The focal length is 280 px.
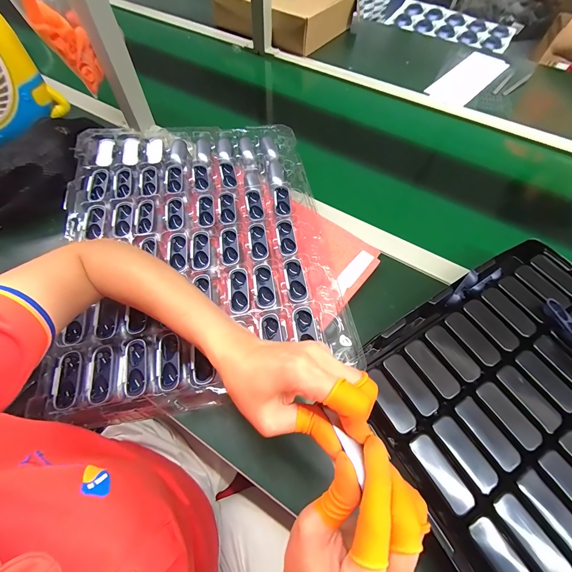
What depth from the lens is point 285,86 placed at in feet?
2.574

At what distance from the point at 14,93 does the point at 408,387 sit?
2.345 ft

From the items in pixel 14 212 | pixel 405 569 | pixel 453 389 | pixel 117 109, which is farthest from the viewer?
pixel 117 109

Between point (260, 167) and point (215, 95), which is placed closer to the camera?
point (260, 167)

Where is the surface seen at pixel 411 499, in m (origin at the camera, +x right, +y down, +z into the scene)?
(0.072, 0.123, 0.164)

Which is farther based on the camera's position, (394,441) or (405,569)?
(394,441)

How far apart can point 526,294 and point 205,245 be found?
1.329 feet

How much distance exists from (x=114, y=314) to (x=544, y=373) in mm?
480

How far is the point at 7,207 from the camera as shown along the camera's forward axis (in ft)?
1.396

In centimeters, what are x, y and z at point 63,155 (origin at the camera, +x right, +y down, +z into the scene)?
(-34.0, -19.8, 42.1)

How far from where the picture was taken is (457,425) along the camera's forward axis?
278 mm

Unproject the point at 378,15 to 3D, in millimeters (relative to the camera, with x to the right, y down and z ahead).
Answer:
(436, -1284, 1322)

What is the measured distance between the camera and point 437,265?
0.416 m

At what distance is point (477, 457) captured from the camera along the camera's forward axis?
10.48 inches

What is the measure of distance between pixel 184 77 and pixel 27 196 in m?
0.506

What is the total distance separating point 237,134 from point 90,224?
276 millimetres

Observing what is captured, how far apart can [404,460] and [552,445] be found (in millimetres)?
135

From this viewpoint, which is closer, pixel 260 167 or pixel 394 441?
pixel 394 441

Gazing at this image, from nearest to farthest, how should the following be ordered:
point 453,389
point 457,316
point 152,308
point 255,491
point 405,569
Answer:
1. point 405,569
2. point 152,308
3. point 453,389
4. point 457,316
5. point 255,491

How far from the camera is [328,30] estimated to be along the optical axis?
75.5 cm

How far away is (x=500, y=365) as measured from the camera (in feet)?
1.000

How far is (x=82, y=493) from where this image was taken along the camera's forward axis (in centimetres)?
20.0

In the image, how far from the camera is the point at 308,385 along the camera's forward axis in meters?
0.171
